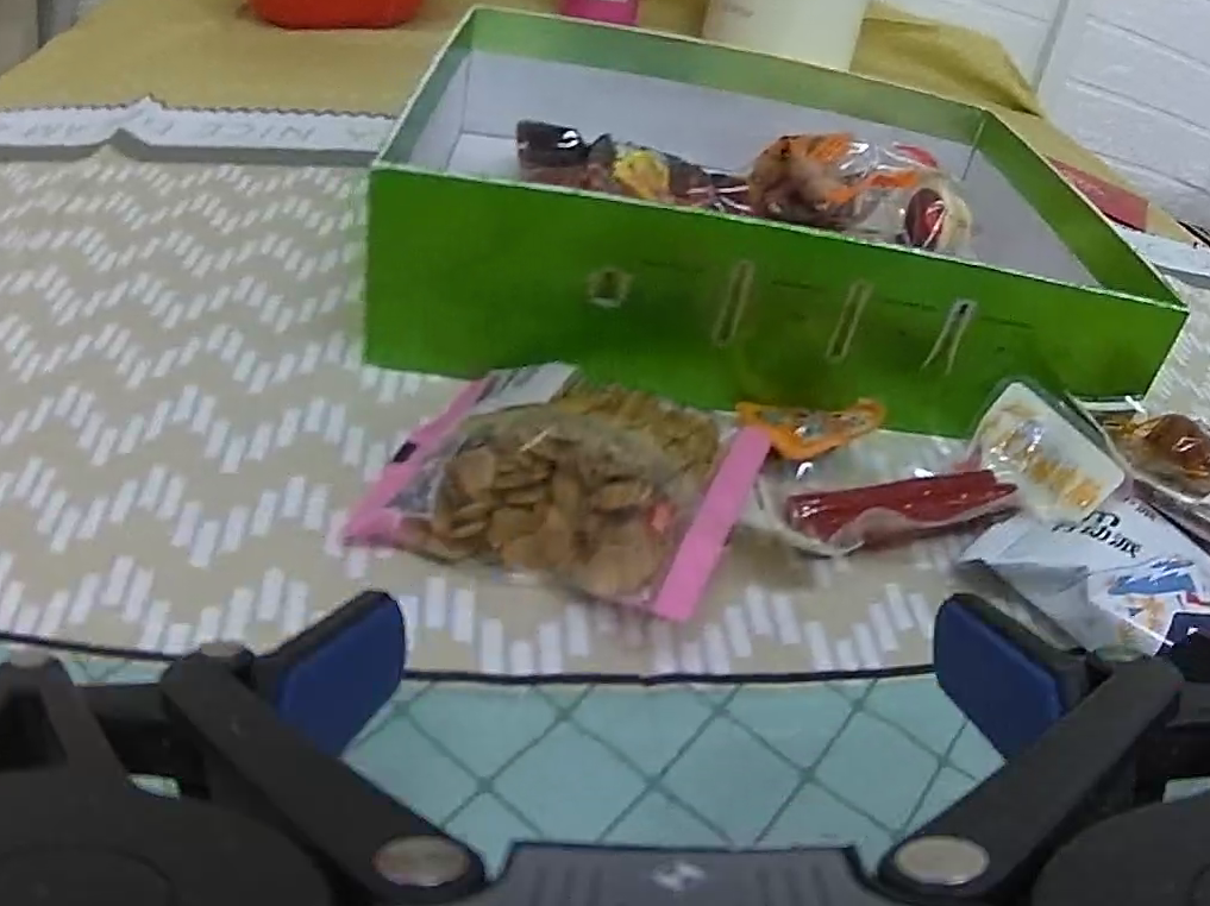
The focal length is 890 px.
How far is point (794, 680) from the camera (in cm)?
20.8
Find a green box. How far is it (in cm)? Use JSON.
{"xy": [489, 270], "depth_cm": 25.1}
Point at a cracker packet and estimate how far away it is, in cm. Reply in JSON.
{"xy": [601, 490], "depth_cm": 21.1}
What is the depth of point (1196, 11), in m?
0.819
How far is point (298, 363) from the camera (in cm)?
26.1
